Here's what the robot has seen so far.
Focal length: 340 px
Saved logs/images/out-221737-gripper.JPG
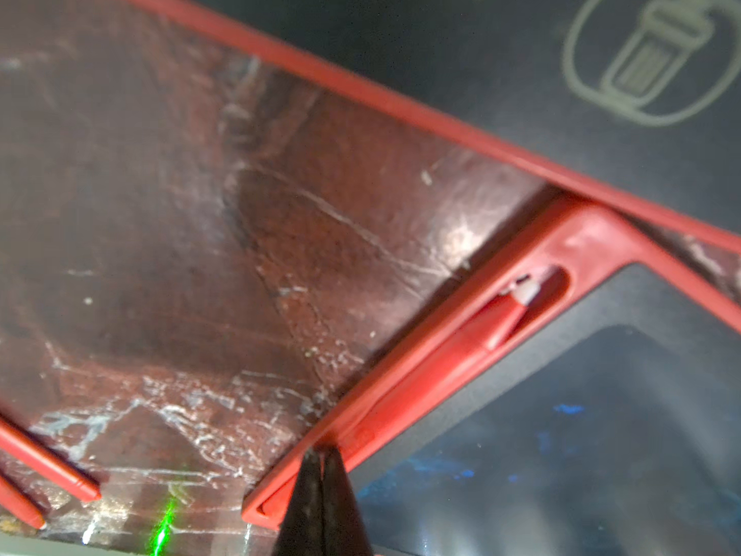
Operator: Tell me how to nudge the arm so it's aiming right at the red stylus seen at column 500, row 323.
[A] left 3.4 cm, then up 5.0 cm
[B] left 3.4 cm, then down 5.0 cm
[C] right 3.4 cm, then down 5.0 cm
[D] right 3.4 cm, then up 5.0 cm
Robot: D
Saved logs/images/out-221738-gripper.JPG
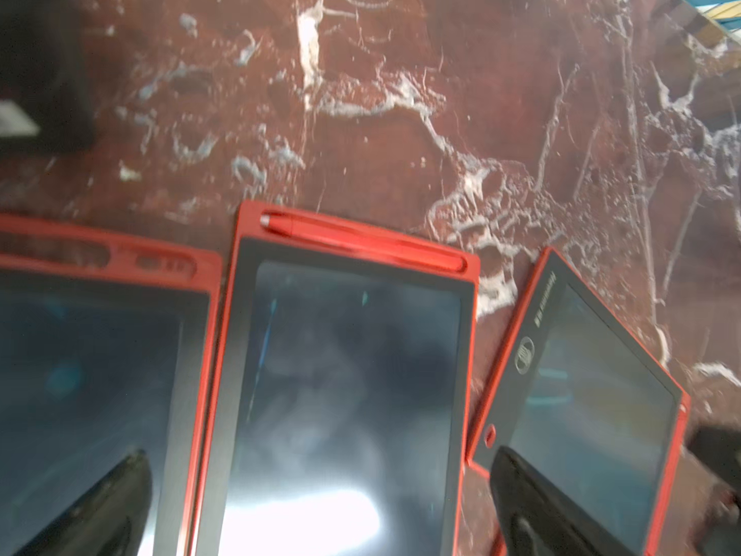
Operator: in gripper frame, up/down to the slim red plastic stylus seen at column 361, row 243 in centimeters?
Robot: up 1.9 cm
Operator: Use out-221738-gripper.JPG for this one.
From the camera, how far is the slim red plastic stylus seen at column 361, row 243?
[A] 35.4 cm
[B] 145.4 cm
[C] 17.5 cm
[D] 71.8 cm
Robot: C
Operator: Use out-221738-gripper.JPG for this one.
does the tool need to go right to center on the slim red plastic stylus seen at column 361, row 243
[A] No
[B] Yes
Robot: B
